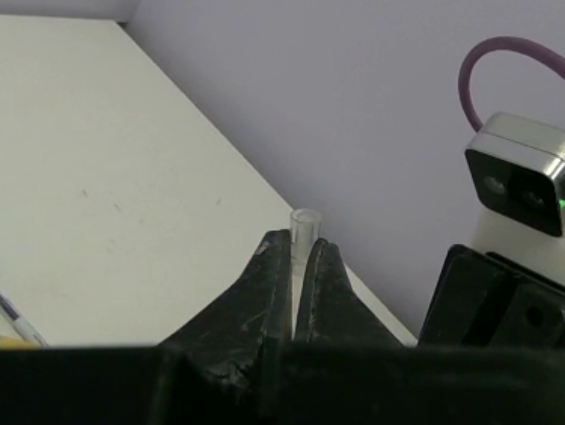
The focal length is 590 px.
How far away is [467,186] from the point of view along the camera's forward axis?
76.5cm

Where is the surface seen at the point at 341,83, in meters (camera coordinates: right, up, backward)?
(0.083, 0.181, -0.820)

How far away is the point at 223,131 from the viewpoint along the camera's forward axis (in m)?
0.937

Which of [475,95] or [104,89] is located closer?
[475,95]

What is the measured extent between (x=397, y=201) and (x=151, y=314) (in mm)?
390

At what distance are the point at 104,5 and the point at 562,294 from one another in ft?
2.829

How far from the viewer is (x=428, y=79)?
0.757m

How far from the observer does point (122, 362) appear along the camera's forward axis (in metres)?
0.036

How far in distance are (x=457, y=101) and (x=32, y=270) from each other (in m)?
0.528

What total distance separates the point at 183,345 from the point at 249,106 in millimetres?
842

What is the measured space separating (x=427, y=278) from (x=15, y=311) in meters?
0.532

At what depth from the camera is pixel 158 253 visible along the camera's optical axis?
0.641m

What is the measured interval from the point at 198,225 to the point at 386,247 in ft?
0.934

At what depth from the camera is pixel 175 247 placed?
66.0cm

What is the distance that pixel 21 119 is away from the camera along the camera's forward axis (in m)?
0.663

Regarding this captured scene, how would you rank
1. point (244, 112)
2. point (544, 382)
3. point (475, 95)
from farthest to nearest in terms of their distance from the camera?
point (244, 112), point (475, 95), point (544, 382)

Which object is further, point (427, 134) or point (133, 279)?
point (427, 134)

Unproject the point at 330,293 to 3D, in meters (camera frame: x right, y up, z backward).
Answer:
(0.009, -0.014, -0.104)

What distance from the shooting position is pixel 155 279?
2.008 ft

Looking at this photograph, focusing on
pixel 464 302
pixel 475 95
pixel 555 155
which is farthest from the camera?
pixel 475 95

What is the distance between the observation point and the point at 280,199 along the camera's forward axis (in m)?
0.861

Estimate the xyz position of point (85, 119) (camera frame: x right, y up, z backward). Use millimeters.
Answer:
(-237, 112, -727)

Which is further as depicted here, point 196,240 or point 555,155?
point 196,240
